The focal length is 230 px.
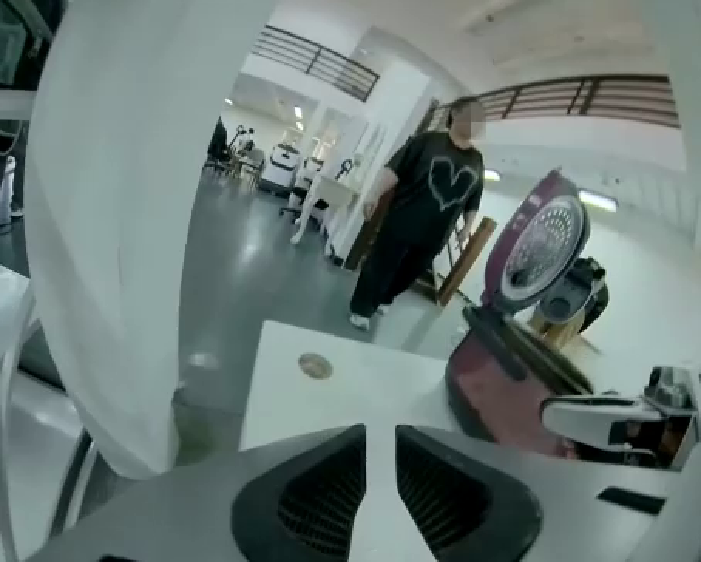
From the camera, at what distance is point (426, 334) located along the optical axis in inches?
80.00

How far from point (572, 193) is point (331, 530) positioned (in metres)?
0.521

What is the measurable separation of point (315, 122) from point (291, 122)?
532 mm

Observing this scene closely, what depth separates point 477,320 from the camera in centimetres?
35.2

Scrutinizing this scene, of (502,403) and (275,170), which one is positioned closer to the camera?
(502,403)

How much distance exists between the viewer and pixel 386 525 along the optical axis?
0.546 feet

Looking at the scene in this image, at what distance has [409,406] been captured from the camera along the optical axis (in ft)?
1.156

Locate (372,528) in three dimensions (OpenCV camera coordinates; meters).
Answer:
(0.016, 0.254, 0.161)

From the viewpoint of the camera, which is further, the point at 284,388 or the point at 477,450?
the point at 284,388

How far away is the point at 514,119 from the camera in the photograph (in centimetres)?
250.8

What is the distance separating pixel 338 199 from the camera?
94.61 inches

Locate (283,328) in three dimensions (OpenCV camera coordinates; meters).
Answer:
(-0.121, 0.082, 0.406)

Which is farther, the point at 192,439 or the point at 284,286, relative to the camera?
the point at 284,286

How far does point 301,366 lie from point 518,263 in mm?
430

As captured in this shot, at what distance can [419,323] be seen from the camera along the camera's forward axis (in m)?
2.166

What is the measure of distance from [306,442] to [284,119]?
589.4 cm

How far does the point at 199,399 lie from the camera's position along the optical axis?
718 mm

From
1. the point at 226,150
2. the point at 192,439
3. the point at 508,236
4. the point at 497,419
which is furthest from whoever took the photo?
the point at 226,150

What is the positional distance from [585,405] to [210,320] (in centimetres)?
133.1

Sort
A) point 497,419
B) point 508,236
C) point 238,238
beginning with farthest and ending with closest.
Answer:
point 238,238 > point 508,236 > point 497,419

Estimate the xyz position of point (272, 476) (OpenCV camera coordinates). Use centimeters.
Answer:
(-2.6, 6.0, 5.7)

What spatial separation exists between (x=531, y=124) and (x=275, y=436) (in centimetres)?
382.7

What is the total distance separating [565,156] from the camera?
196.6 cm
